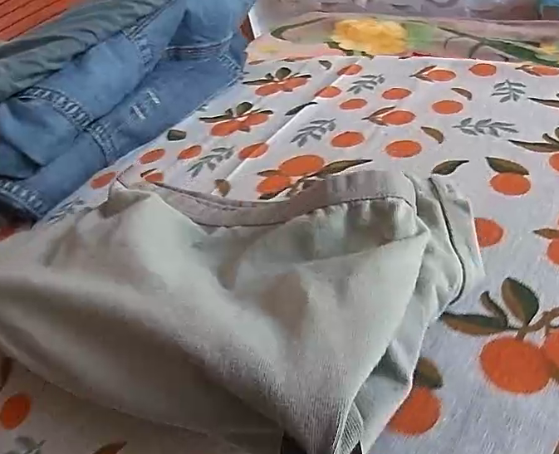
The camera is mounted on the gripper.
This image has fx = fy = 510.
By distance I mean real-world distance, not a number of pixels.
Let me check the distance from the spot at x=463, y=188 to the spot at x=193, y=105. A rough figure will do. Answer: ~0.25 metres
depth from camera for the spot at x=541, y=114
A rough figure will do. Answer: ~0.30 metres
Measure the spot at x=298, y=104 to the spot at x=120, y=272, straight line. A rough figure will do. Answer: ~0.24 metres
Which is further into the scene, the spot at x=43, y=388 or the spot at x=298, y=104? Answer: the spot at x=298, y=104
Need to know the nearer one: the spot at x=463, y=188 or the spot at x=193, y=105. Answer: the spot at x=463, y=188
